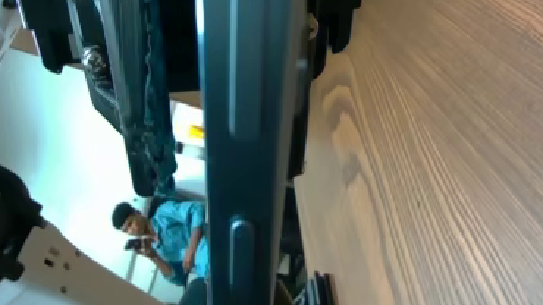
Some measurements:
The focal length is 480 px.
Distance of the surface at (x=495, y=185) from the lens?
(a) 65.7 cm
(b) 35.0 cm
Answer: (b)
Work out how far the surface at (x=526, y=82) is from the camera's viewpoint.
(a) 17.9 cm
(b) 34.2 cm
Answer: (b)
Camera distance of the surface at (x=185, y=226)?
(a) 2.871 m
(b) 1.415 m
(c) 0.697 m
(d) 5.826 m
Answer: (a)
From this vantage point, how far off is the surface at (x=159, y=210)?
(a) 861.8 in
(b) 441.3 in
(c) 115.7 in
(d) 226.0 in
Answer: (c)
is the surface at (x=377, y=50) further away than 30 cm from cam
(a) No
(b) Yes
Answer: (b)
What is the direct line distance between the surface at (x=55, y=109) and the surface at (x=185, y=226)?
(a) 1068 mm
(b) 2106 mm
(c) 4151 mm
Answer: (a)
